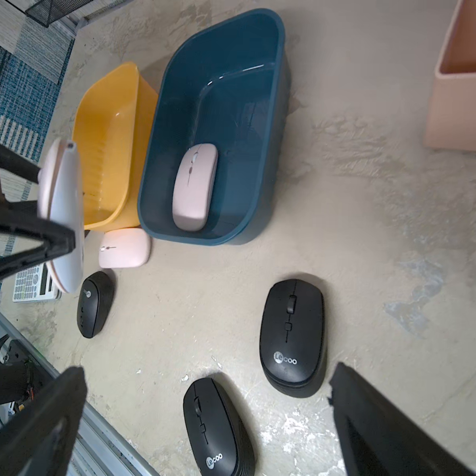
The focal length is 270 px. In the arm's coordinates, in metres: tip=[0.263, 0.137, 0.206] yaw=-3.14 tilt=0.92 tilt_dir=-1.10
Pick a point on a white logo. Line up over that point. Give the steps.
White logo: at (281, 359)
Where the gripper would land: (306, 356)
Error right in the image ≈ -0.021 m
Error up in the image ≈ -0.004 m
Image right, in the arm's axes = (cos(yaw), sin(yaw)) = (cos(-3.14), sin(-3.14)) = (-1.000, -0.002)
Image up, in the arm's axes = (-sin(yaw), cos(yaw)) = (0.002, -1.000)
Move = error right * image right + error up * image up = -0.021 * (-1.000, -0.002) + (-0.004) * (0.002, -1.000) = (0.021, 0.004) m
Target = tip + move = (0.263, 0.137) + (0.021, 0.004) = (0.284, 0.141) m
Length of the move = sqrt(0.021^2 + 0.004^2) = 0.021 m
Lined up before the move (within 0.02 m)? 0.021 >= 0.02, so no
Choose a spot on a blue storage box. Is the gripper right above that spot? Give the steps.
Blue storage box: at (225, 86)
Where the gripper would land: (306, 356)
Error right in the image ≈ -0.077 m
Error up in the image ≈ 0.326 m
Image right, in the arm's axes = (cos(yaw), sin(yaw)) = (cos(-3.14), sin(-3.14)) = (-1.000, -0.002)
Image up, in the arm's axes = (-sin(yaw), cos(yaw)) = (0.002, -1.000)
Move = error right * image right + error up * image up = -0.077 * (-1.000, -0.002) + 0.326 * (0.002, -1.000) = (0.078, -0.326) m
Target = tip + move = (0.263, 0.137) + (0.078, -0.326) = (0.341, -0.189) m
Length of the move = sqrt(0.078^2 + (-0.326)^2) = 0.335 m
Lined up (within 0.02 m)? 0.335 >= 0.02, so no
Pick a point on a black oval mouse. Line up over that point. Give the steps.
Black oval mouse: at (96, 294)
Where the gripper would land: (306, 356)
Error right in the image ≈ -0.303 m
Error up in the image ≈ 0.066 m
Image right, in the arm's axes = (cos(yaw), sin(yaw)) = (cos(-3.14), sin(-3.14)) = (-1.000, -0.002)
Image up, in the arm's axes = (-sin(yaw), cos(yaw)) = (0.002, -1.000)
Move = error right * image right + error up * image up = -0.303 * (-1.000, -0.002) + 0.066 * (0.002, -1.000) = (0.303, -0.065) m
Target = tip + move = (0.263, 0.137) + (0.303, -0.065) = (0.566, 0.072) m
Length of the move = sqrt(0.303^2 + (-0.065)^2) = 0.310 m
Lined up before the move (within 0.02 m)? 0.310 >= 0.02, so no
